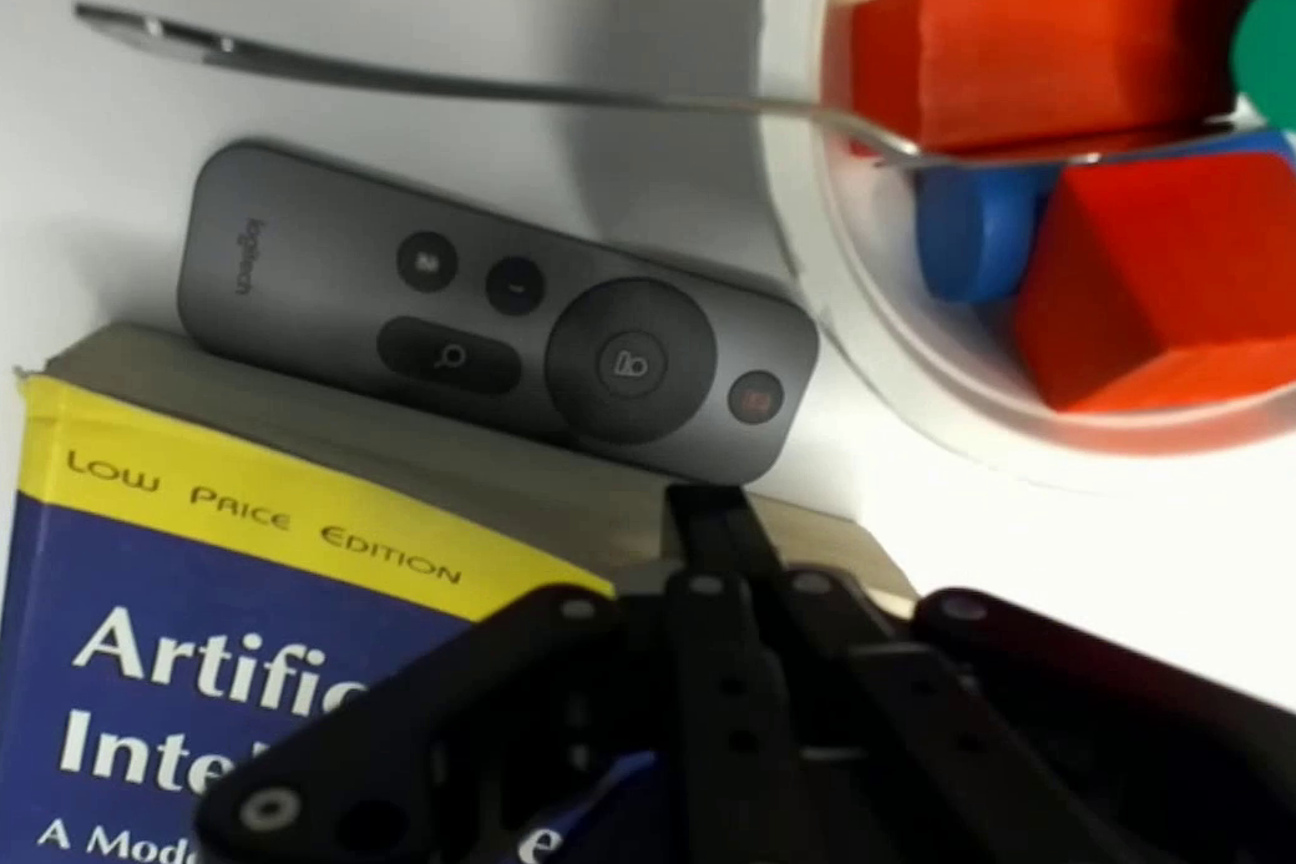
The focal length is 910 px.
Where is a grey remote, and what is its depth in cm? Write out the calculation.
Position in the image: (365, 287)
Opposite edges: (189, 235), (796, 405)
Size in the image = √((796 - 189)² + (405 - 235)²) = 630 px
Real size ≈ 14.1 cm
Distance = focal length · real size / size in the image = 910 · 14.1 / 630 = 20.4 cm
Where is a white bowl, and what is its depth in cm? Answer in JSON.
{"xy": [1153, 458], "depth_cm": 15.8}
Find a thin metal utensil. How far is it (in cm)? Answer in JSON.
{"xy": [166, 38], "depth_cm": 18.4}
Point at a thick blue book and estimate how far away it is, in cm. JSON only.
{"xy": [238, 582], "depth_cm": 18.1}
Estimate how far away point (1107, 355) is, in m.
0.146
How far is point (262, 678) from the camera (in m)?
0.188
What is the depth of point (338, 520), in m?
0.177
